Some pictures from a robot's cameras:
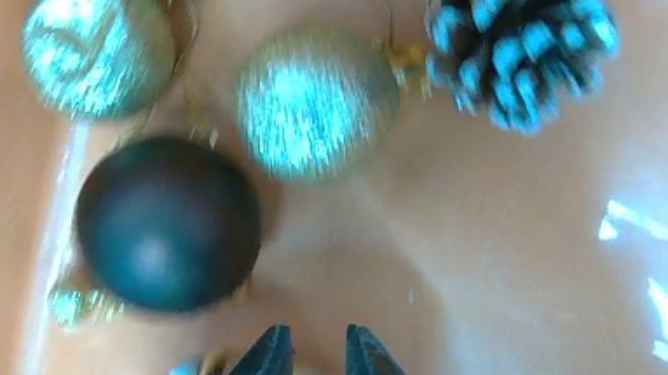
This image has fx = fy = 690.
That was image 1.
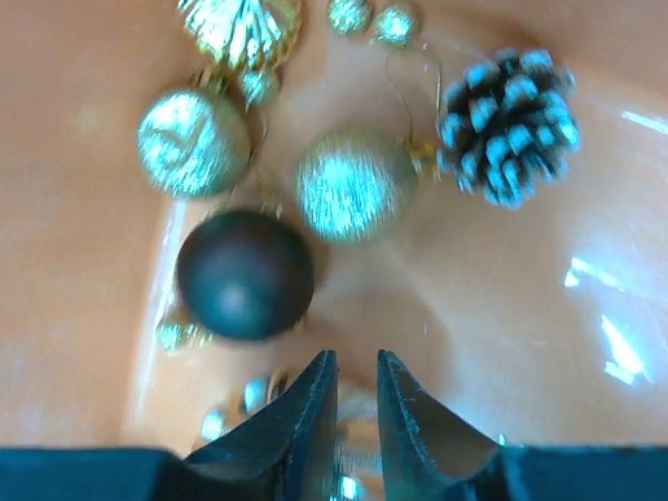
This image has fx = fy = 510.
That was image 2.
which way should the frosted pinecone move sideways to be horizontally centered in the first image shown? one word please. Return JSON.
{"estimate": "left"}

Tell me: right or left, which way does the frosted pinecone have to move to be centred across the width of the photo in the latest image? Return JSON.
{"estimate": "left"}

